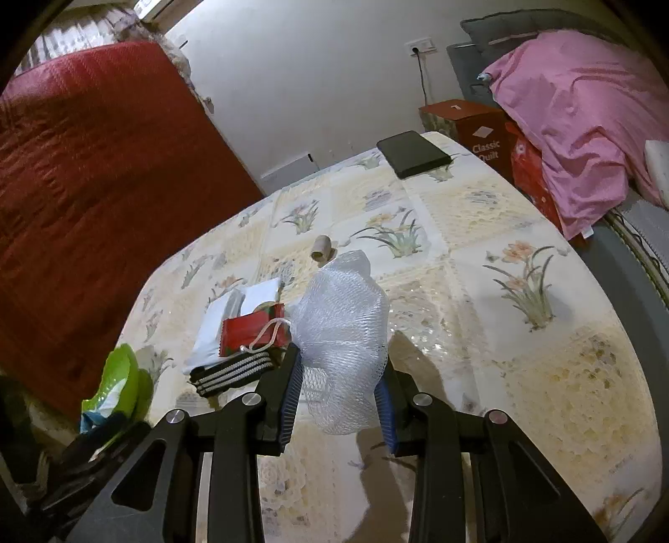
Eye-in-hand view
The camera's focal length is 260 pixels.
Q: Compute the depth of pixel (297,282) in camera coordinates. Round it. Tell me briefly.
A: Approximately 0.26 m.
Q: depth from camera for pixel (389,283)
Round it. Tell me briefly.
A: 0.21 m, roughly.
Q: Check which of pixel (175,257) and pixel (145,383) is farther from the camera. Tell me briefly.
A: Probably pixel (175,257).
Q: Could you figure out which of pixel (289,413) and pixel (494,104) is farther away? Answer in a sentence.
A: Pixel (494,104) is more distant.
